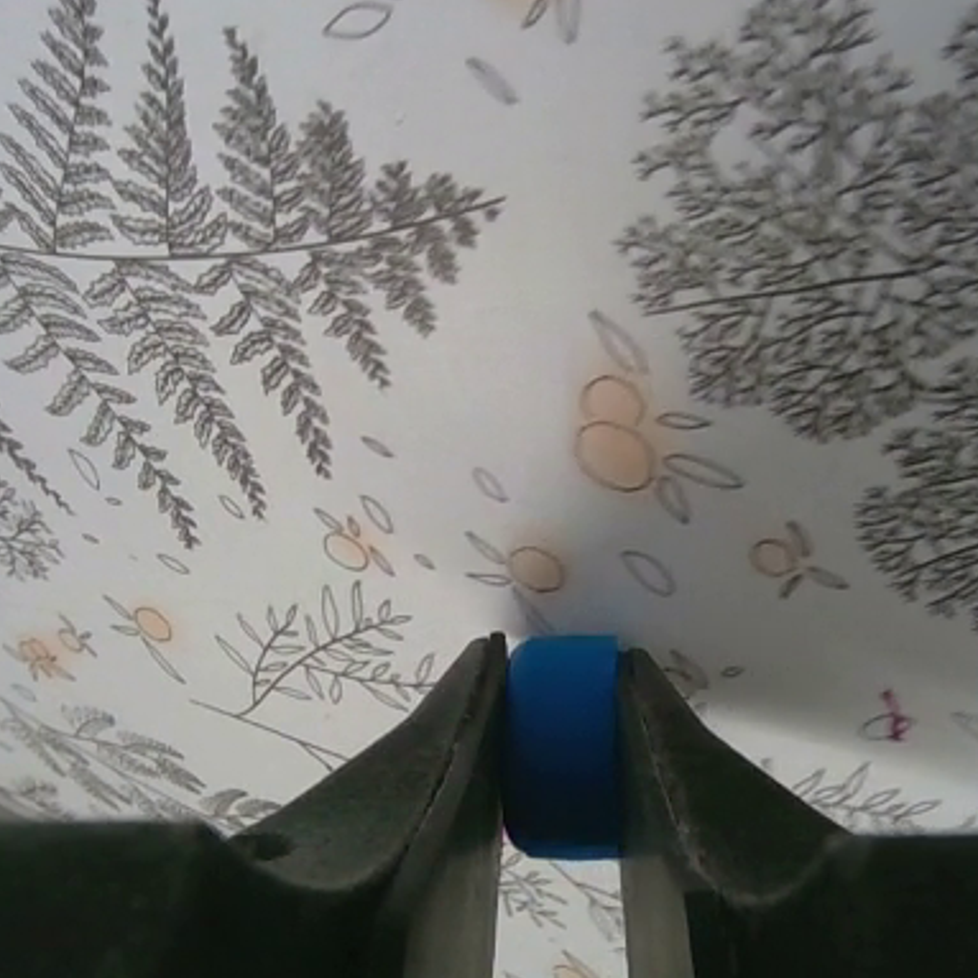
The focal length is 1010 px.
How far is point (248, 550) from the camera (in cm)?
17.1
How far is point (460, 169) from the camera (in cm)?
12.0
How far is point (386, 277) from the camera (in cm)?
13.2
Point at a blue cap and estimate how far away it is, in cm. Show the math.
Position in the image: (568, 744)
Opposite edges: (563, 637), (563, 859)
Size in pixels = 859 - 637 = 222 px
True size ≈ 3.0 cm
Distance from the camera = focal length · true size / size in pixels = 1010 · 3.0 / 222 = 13.6 cm
